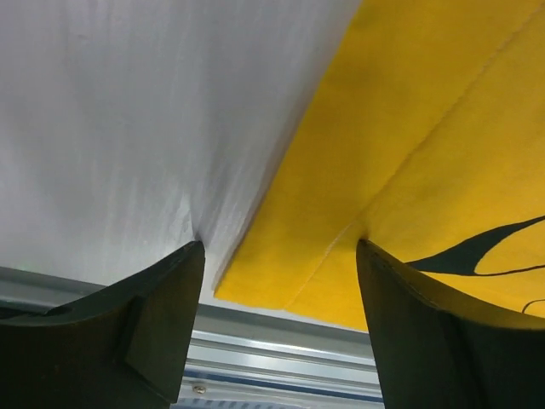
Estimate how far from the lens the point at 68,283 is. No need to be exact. roughly 17 cm
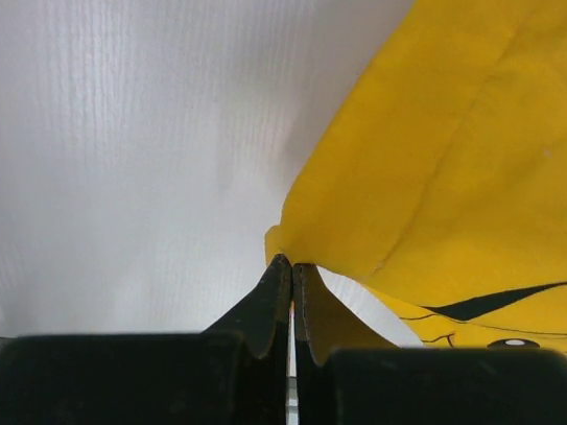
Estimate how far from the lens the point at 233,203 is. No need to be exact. roughly 24 cm
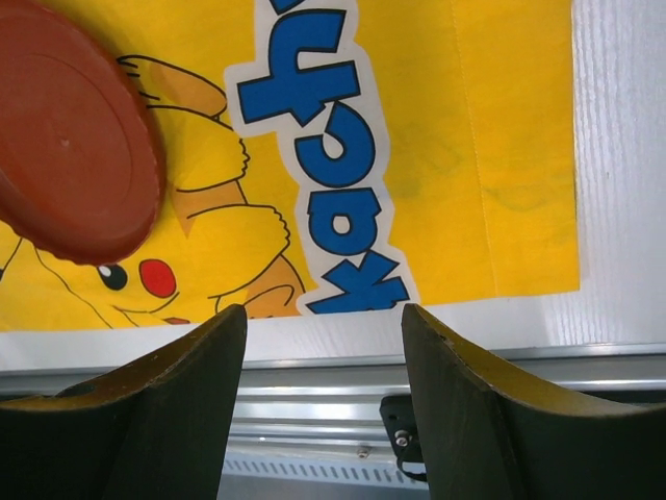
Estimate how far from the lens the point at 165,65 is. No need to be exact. roughly 23 cm
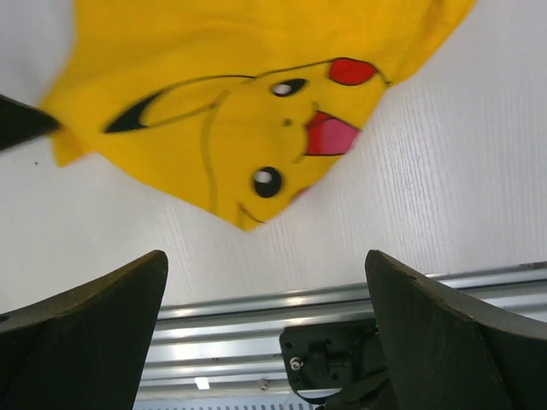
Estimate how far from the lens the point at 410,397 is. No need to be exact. roughly 10 cm
